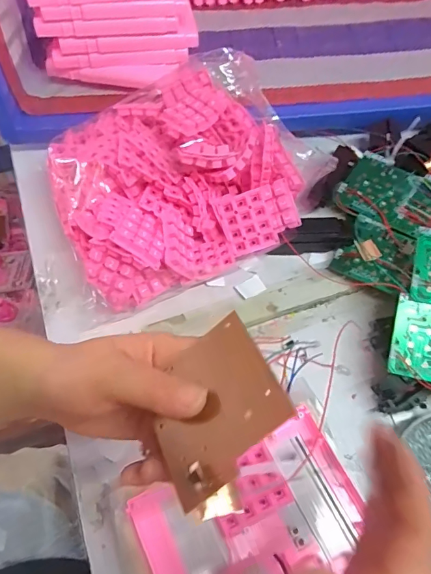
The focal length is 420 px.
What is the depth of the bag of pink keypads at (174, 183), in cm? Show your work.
Edge pixels: (91, 298), (330, 155)
Actual size ≈ 29.5 cm
Size in the image = √((330 − 91)² + (298 − 155)²) = 279 px
Distance from the camera = focal length × actual size / size in the image = 420 × 29.5 / 279 = 44.4 cm
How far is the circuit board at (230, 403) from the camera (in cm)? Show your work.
Edge pixels: (163, 460), (272, 371)
Actual size ≈ 7.1 cm
Size in the image = √((272 − 163)² + (460 − 371)²) = 141 px
Distance from the camera = focal length × actual size / size in the image = 420 × 7.1 / 141 = 21.1 cm
